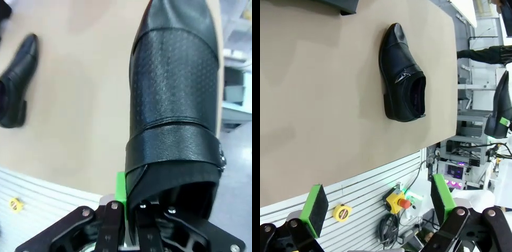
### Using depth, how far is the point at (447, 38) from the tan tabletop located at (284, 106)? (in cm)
approximately 74.5 centimeters

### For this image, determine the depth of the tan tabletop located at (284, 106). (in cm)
approximately 32.0 centimeters

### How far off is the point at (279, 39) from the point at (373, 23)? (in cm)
approximately 25.8 centimeters

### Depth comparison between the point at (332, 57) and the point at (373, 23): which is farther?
the point at (373, 23)

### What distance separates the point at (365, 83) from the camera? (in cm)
approximately 46.5 centimeters

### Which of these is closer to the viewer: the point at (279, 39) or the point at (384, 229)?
the point at (279, 39)

